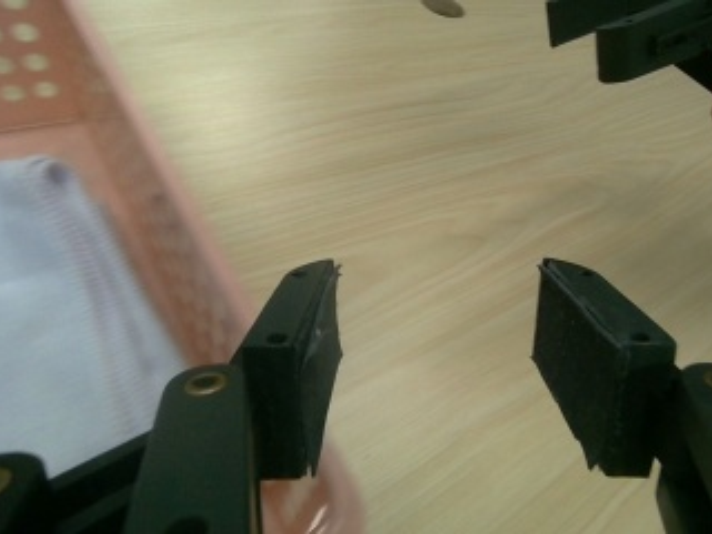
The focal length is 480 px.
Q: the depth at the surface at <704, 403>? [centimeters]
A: 5.8 centimeters.
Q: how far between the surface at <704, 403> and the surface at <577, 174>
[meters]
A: 0.352 meters.
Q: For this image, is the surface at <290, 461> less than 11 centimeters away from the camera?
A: Yep.
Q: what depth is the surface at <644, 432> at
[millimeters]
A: 70 millimeters.
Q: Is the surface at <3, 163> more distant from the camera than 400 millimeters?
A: Nope.
